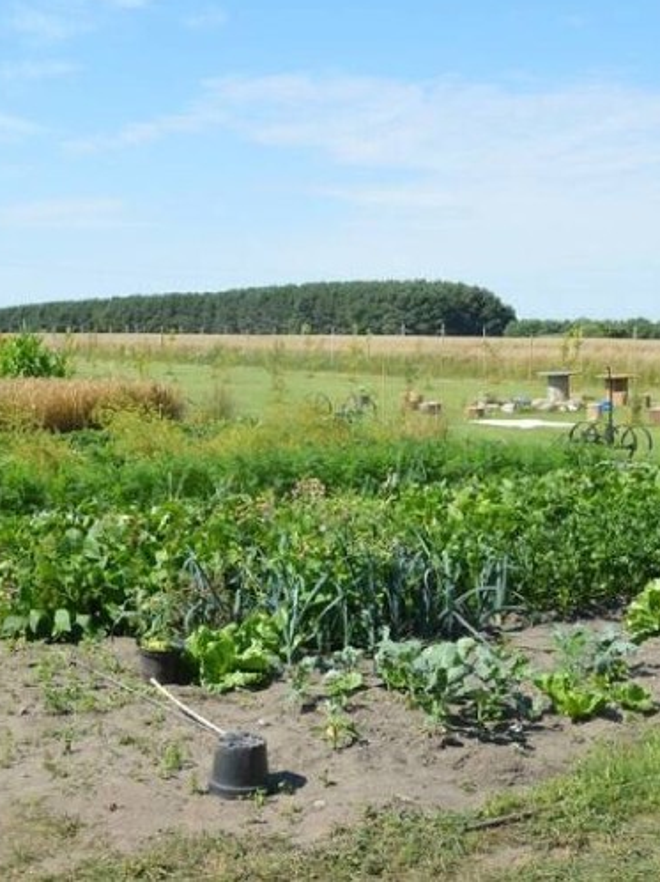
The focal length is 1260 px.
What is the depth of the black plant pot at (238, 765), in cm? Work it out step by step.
Edges: (238, 731), (238, 798)
Physical size ≈ 23.2 cm
Size in the image = 798 − 731 = 67 px
Distance from the camera = focal length × physical size / size in the image = 1260 × 23.2 / 67 = 436.3 cm
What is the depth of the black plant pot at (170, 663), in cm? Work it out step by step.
Edges: (141, 665), (194, 666)
Physical size ≈ 24.0 cm
Size in the image = √((194 − 141)² + (666 − 665)²) = 53 px
Distance from the camera = focal length × physical size / size in the image = 1260 × 24.0 / 53 = 570.6 cm
